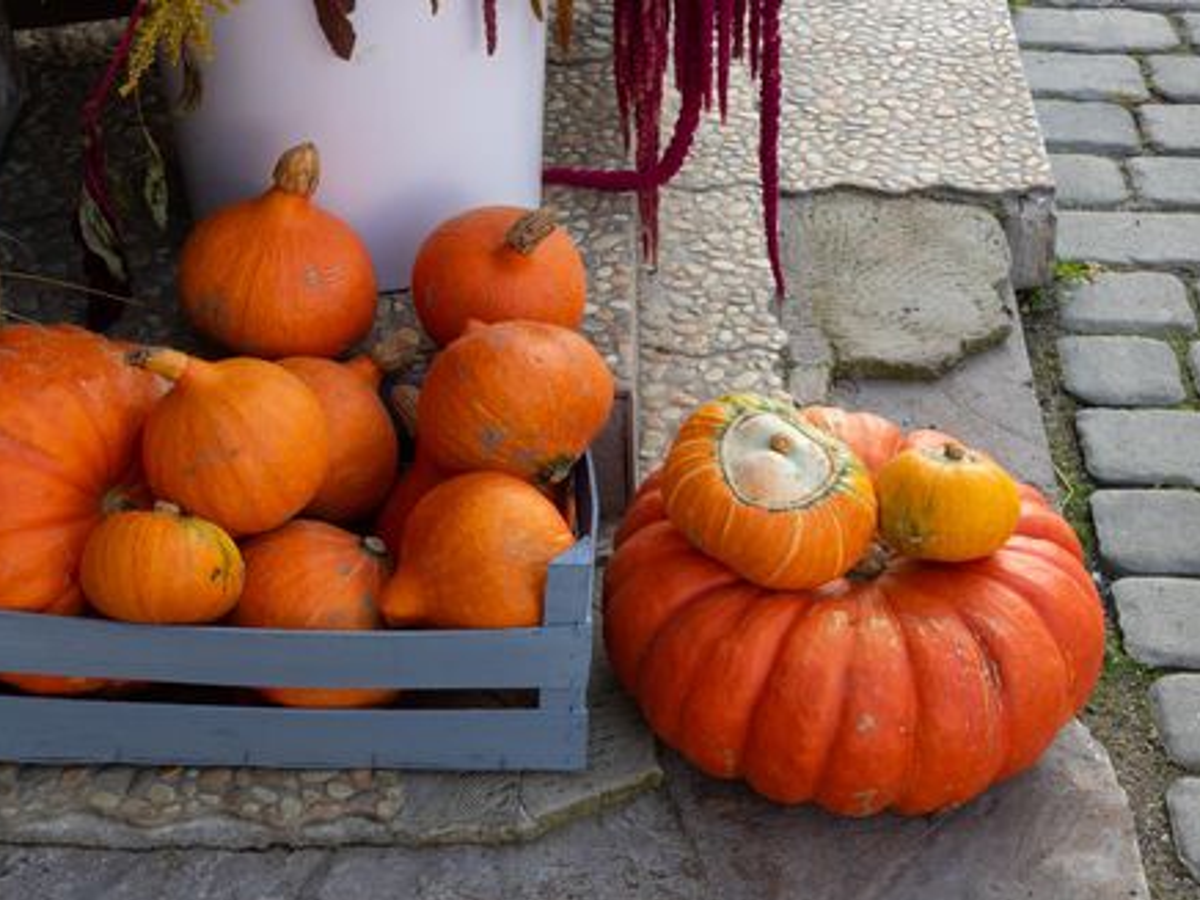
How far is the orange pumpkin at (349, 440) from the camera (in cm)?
216.0
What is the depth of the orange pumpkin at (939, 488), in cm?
206.4
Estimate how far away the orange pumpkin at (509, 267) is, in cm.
225.6
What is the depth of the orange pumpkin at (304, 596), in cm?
202.0
